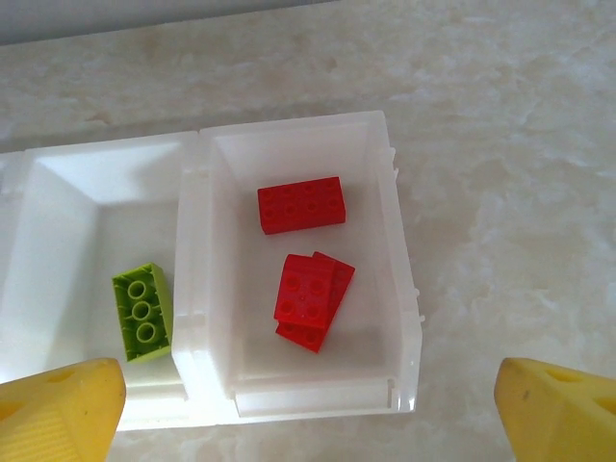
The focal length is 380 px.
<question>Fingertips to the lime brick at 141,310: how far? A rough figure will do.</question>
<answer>I'd put it at 0.21 m.</answer>
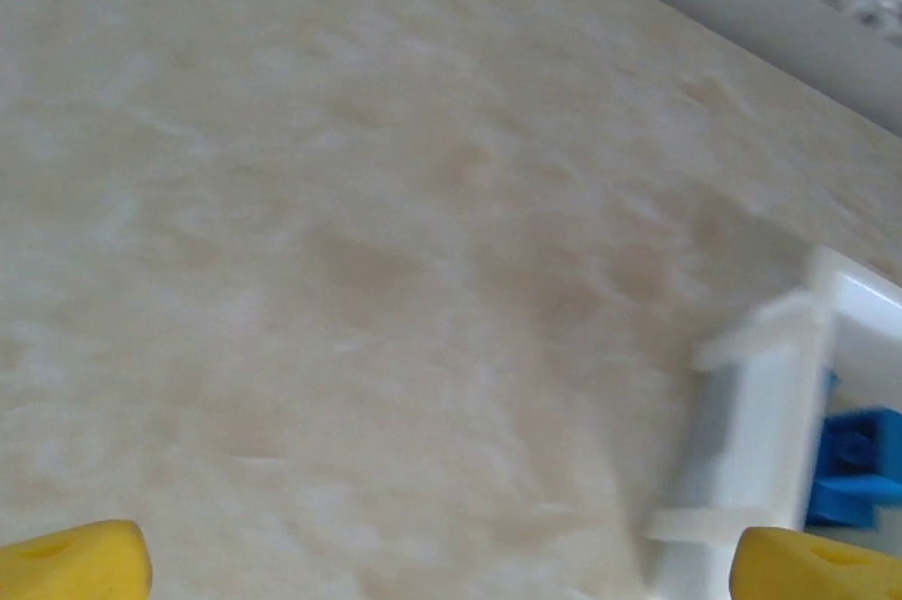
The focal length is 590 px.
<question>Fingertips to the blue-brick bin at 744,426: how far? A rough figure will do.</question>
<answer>I'd put it at 0.21 m.</answer>
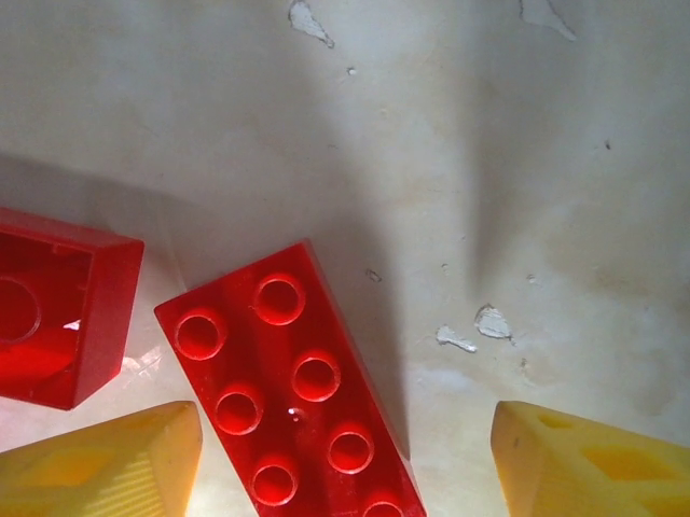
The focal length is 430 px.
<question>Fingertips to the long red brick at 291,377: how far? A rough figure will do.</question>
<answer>I'd put it at 0.02 m.</answer>
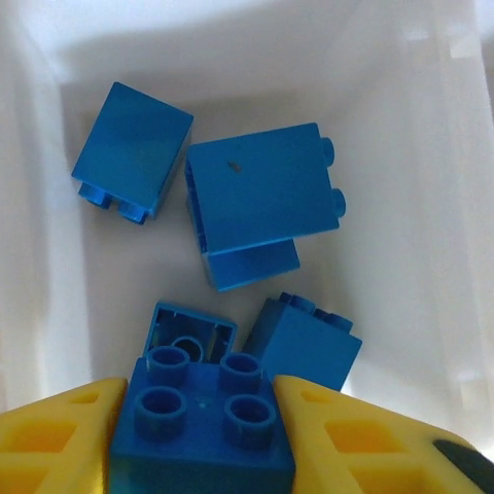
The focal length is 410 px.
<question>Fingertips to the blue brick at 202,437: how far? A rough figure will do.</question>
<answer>I'd put it at 0.02 m.</answer>
